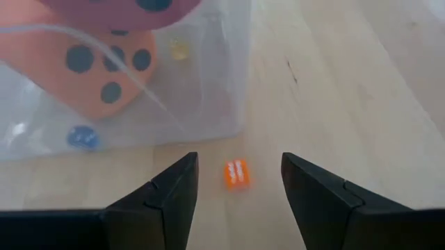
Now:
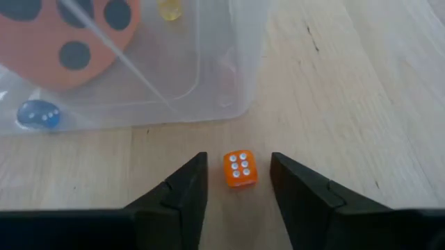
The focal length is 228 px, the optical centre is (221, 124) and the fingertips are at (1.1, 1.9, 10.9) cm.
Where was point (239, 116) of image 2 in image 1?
[235, 134]
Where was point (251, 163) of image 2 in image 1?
[244, 170]
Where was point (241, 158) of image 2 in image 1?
[237, 165]
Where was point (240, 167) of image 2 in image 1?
[236, 173]
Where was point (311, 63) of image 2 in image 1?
[291, 91]
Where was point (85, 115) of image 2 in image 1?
[116, 137]
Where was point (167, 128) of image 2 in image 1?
[181, 146]
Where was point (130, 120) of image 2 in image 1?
[151, 141]
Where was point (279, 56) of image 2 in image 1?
[266, 86]
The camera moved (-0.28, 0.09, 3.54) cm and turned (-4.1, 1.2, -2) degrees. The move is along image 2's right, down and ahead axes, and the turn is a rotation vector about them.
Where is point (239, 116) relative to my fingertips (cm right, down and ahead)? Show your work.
Match in image 1: (235, 134)
Lens distortion: small
Corrected for the turn = (235, 134) rotated by (4.1, -1.2, 2) degrees = (230, 118)
Disparity in x = 230 - 239 = -9 px, too small to triangulate
Depth ~ 12.2 cm
Right of the camera = (x - centre x) * depth / focal length = (239 - 221) * 12.2 / 228 = 1.0 cm
Down from the camera = (y - centre y) * depth / focal length = (116 - 124) * 12.2 / 228 = -0.4 cm
From the fingertips = (right, down, depth) - fingertips = (1.0, -0.4, 12.2) - (1.1, 1.9, 10.9) = (-0.1, -2.3, 1.3) cm
Between the fingers? no
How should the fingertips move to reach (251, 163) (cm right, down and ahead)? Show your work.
Match in image 1: (244, 170)
Lens distortion: small
Corrected for the turn = (244, 170) rotated by (4.1, -1.2, 2) degrees = (238, 154)
Disparity in x = 238 - 251 = -13 px
Pixels from centre = 238 - 221 = 17 px
Depth = (focal length * move right - pixels from centre * move ahead) / disparity = (228 * (-0.28) - 17 * 3.54) / (-13) = (-63.84 - 60.18) / (-13) = -124.02 / (-13) = 9.5 cm
Right of the camera = (x - centre x) * depth / focal length = (251 - 221) * 9.5 / 228 = 1.2 cm
Down from the camera = (y - centre y) * depth / focal length = (163 - 124) * 9.5 / 228 = 1.6 cm
From the fingertips = (right, down, depth) - fingertips = (1.2, 1.6, 9.5) - (1.1, 1.9, 10.9) = (0.1, -0.3, -1.4) cm
Between the fingers? yes
